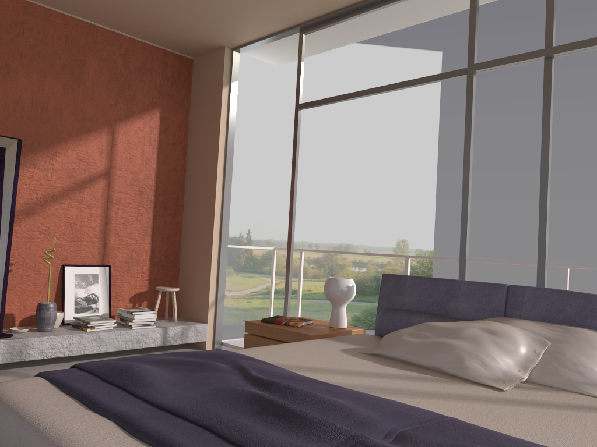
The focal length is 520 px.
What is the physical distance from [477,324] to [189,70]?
4.46 m

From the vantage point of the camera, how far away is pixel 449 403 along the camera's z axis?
1.85 m

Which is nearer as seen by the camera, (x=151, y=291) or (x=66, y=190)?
(x=66, y=190)

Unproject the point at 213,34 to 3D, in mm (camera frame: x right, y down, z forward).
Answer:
(-843, -1873, 5102)

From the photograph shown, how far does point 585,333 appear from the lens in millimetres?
2354

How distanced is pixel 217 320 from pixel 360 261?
17.7 metres

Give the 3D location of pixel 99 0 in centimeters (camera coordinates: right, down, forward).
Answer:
(-174, -195, 452)

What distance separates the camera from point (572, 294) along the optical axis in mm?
2630

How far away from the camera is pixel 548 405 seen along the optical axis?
74.6 inches

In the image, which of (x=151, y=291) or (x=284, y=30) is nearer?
(x=284, y=30)

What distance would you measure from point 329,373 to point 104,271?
351cm

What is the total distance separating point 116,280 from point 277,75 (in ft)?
61.8

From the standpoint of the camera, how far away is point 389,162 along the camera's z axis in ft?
75.5

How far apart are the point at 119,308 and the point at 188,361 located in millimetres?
3359

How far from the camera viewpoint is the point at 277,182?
2243 centimetres

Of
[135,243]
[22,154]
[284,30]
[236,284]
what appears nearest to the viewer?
[22,154]

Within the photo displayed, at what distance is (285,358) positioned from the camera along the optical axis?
2.45 metres

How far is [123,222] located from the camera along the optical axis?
5220 mm

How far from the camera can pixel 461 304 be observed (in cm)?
302

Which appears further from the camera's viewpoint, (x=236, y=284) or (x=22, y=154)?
(x=236, y=284)

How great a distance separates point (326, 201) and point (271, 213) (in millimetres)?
2492

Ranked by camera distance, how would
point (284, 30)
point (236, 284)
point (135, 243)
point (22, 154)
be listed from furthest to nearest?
point (236, 284) → point (135, 243) → point (284, 30) → point (22, 154)

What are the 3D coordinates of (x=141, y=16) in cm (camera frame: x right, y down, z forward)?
(-145, -192, 478)
